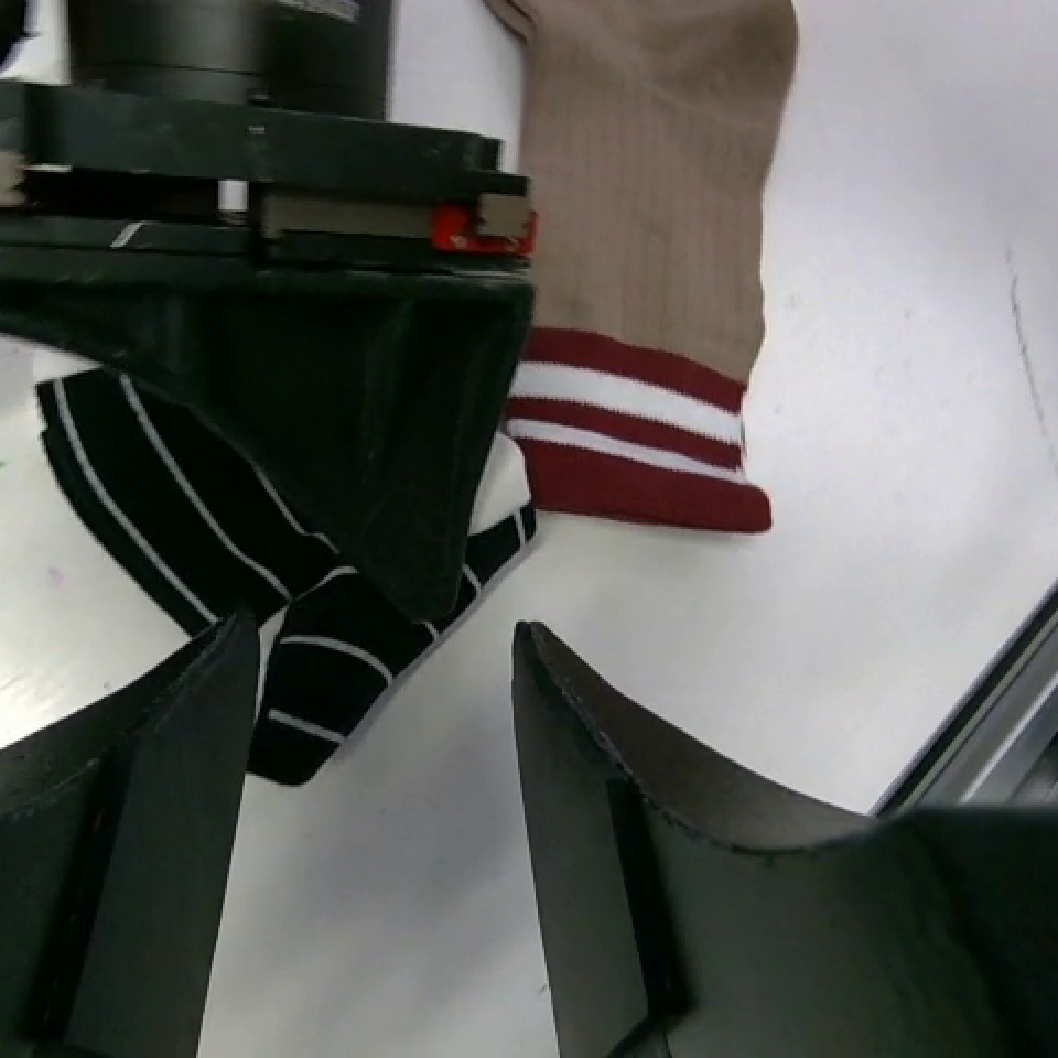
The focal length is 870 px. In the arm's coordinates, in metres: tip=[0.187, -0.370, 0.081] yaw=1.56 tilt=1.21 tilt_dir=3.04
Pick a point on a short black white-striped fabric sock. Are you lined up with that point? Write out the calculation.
Short black white-striped fabric sock: pixel (344, 649)
Where the gripper would land if it went straight down: (344, 677)
Error right in the picture ≈ 0.000 m
Error up in the picture ≈ 0.007 m
Picture right, in the arm's axes = (cos(yaw), sin(yaw)) = (cos(1.56), sin(1.56)) = (0.011, 1.000)
Picture up, in the arm's axes = (-sin(yaw), cos(yaw)) = (-1.000, 0.011)
Move = error right × picture right + error up × picture up = 0.000 × (0.011, 1.000) + 0.007 × (-1.000, 0.011) = (-0.007, 0.000) m
Target = tip + move = (0.187, -0.370) + (-0.007, 0.000) = (0.180, -0.370) m
Distance to move = √((-0.007)² + 0.000²) = 0.007 m
Lined up (within 0.02 m)? 0.007 < 0.02, so yes
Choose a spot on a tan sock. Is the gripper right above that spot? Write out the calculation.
Tan sock: pixel (653, 109)
Where the gripper would land if it went straight down: (344, 677)
Error right in the picture ≈ 0.092 m
Error up in the picture ≈ 0.186 m
Picture right, in the arm's axes = (cos(yaw), sin(yaw)) = (cos(1.56), sin(1.56)) = (0.011, 1.000)
Picture up, in the arm's axes = (-sin(yaw), cos(yaw)) = (-1.000, 0.011)
Move = error right × picture right + error up × picture up = 0.092 × (0.011, 1.000) + 0.186 × (-1.000, 0.011) = (-0.185, 0.094) m
Target = tip + move = (0.187, -0.370) + (-0.185, 0.094) = (0.002, -0.276) m
Distance to move = √((-0.185)² + 0.094²) = 0.208 m
Lined up (within 0.02 m)? 0.208 ≥ 0.02, so no
